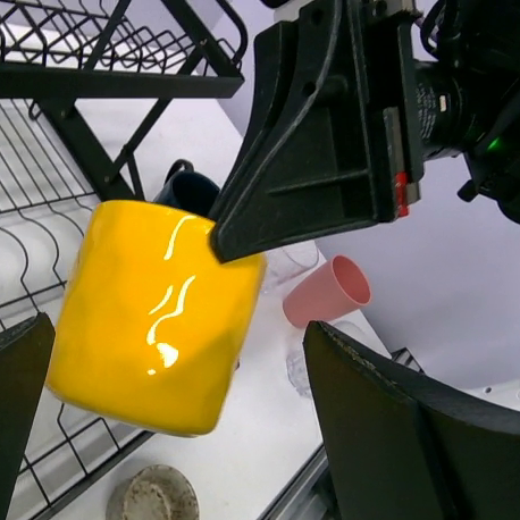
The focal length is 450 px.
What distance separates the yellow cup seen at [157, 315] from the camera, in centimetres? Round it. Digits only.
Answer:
17
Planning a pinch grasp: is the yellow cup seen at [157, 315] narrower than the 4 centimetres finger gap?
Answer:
no
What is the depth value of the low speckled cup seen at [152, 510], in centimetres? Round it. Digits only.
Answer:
39
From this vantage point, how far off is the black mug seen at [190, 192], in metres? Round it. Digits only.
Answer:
0.56
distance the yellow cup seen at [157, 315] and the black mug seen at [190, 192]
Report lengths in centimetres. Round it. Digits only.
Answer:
41
